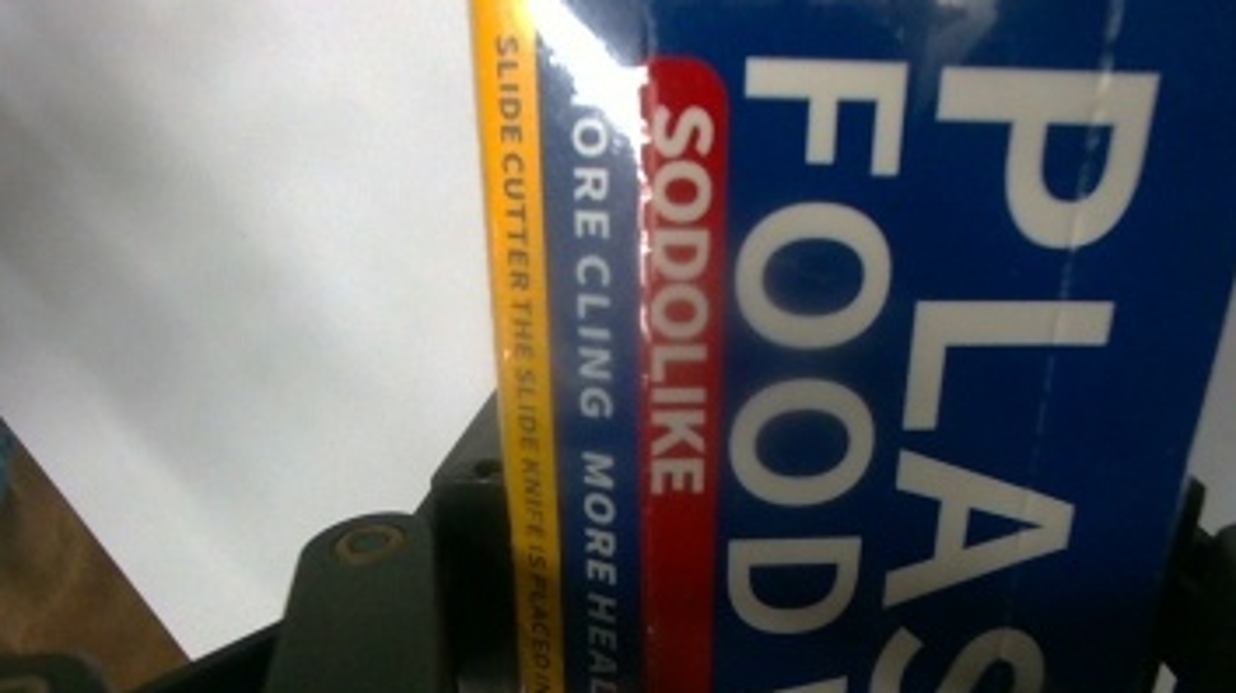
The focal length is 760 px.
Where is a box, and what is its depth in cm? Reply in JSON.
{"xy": [877, 173], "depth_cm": 5.5}
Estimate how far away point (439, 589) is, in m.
0.067
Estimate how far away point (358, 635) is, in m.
0.060
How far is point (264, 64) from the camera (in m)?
0.175
